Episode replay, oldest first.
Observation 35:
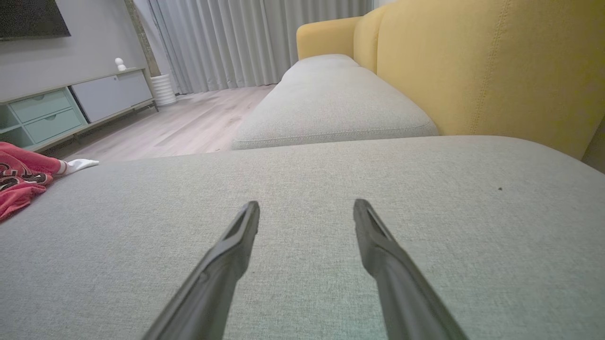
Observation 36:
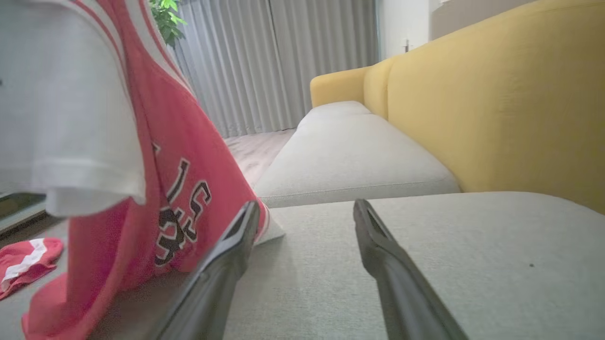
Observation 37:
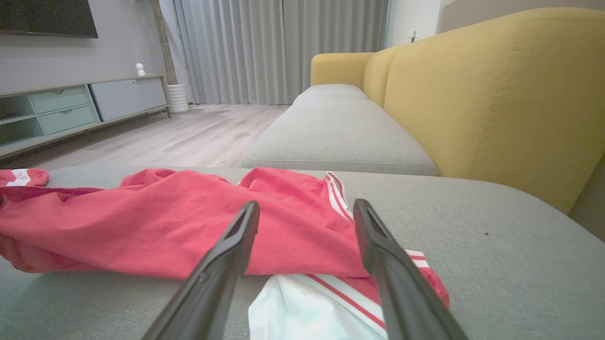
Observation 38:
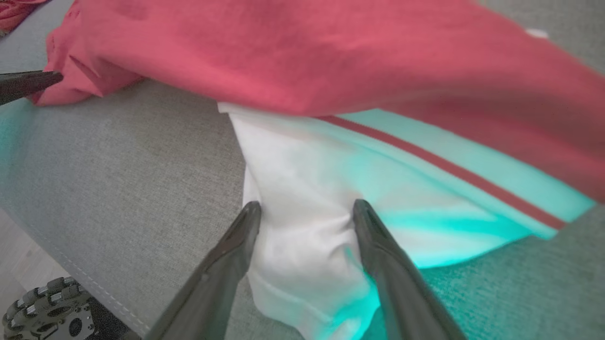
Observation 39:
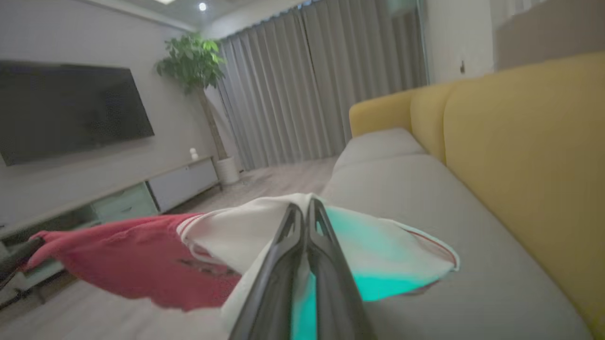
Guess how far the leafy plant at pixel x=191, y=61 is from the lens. 2784 mm
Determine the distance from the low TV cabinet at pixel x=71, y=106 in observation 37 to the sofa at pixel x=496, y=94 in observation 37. 2595 mm
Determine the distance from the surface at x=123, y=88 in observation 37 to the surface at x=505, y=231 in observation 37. 2920 mm
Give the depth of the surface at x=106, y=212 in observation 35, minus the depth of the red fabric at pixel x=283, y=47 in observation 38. 201 mm
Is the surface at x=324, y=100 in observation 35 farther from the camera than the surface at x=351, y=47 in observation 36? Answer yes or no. No
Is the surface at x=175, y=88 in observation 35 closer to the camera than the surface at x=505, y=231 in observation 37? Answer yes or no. No
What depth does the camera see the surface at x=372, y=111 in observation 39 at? 2426 mm
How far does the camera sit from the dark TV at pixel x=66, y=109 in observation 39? 1777 mm
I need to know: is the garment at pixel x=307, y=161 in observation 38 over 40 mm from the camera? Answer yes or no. Yes
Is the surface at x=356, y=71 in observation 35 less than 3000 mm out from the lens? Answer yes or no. Yes
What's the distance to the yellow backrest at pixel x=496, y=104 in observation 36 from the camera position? 462 mm
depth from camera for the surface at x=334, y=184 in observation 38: 101 mm
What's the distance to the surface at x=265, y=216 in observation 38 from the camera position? 103 mm
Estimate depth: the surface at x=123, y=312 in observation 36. 251 mm
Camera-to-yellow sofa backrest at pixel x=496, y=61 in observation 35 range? 440 mm
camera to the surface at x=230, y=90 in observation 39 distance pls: 3708 mm
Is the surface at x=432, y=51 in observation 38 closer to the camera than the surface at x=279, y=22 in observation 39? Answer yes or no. Yes
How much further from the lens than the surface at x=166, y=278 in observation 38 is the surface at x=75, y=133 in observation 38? 48 mm
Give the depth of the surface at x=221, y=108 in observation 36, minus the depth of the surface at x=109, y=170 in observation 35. 3347 mm
